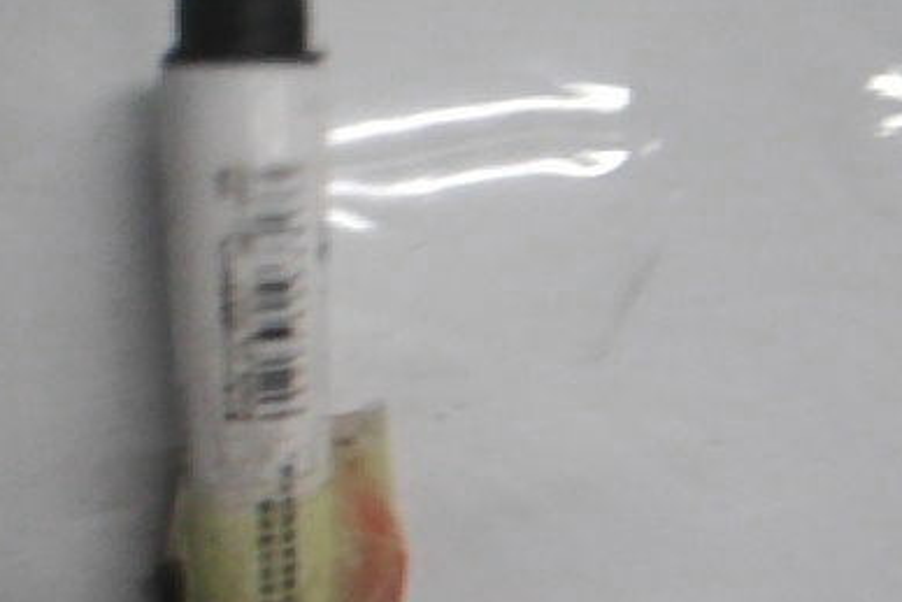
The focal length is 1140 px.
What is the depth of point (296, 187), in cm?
10.4
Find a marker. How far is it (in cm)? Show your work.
Position in the image: (252, 484)
Endpoints: (180, 497), (334, 491)
Size in pixels = √((334 − 180)² + (497 − 491)²) = 154 px
True size ≈ 1.5 cm
Depth = focal length × true size / size in pixels = 1140 × 1.5 / 154 = 11.1 cm
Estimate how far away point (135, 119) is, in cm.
12.9
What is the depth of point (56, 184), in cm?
12.9
